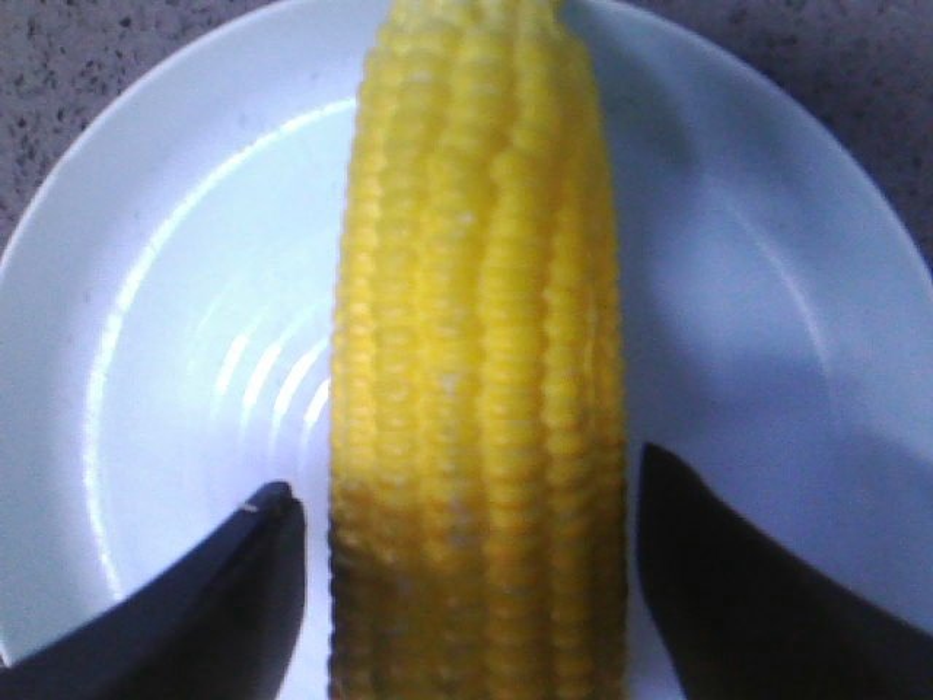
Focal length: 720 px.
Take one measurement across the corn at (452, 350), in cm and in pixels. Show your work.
True span: about 4.2 cm
Opposite edges: (334, 350), (620, 350)
Apparent span = 620 - 334 = 286 px
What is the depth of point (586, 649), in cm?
8.9
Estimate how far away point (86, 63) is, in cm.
15.5
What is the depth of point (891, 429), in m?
0.125
